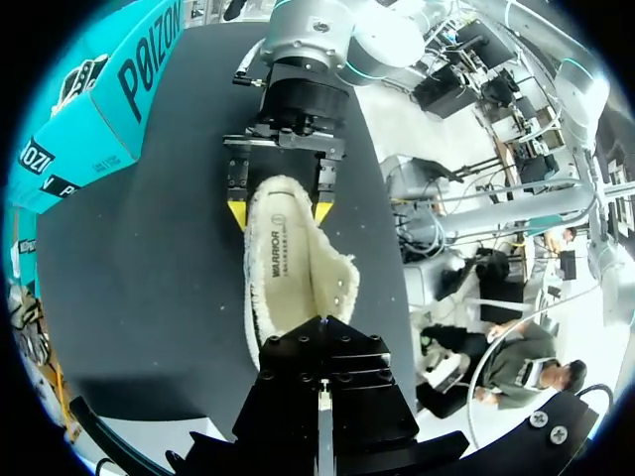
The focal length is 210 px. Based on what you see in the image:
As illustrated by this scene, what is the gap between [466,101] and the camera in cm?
134.3

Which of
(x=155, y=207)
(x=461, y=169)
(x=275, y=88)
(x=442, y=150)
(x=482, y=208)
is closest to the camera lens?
(x=275, y=88)

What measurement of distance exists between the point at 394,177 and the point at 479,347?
104.5 centimetres

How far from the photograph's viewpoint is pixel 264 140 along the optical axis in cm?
18.9

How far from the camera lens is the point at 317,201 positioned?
0.782 feet

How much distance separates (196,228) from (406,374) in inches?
16.86

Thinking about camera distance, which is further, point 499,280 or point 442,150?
point 442,150

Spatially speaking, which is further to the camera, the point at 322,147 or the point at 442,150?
the point at 442,150

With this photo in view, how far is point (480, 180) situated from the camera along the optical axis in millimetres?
1795

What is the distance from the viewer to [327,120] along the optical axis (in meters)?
0.144

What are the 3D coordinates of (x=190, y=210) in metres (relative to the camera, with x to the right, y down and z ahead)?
(-0.159, -0.040, 0.214)

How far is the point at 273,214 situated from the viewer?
9.12 inches

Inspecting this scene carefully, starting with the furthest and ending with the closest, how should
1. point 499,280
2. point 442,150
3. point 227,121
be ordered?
point 442,150 > point 499,280 > point 227,121

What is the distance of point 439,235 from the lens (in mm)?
964

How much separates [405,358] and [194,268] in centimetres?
37.3

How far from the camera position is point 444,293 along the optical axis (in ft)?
2.985

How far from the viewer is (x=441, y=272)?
974 mm

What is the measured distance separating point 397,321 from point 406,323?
2.5 cm

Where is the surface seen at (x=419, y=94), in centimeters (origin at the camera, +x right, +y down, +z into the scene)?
(94.9, -147.5, 152.1)

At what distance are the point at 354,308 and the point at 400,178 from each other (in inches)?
32.96

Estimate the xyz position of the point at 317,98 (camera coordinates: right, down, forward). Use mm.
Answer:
(-4, -104, 124)

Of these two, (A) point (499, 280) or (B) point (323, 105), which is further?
(A) point (499, 280)

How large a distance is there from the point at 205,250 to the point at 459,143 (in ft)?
8.884
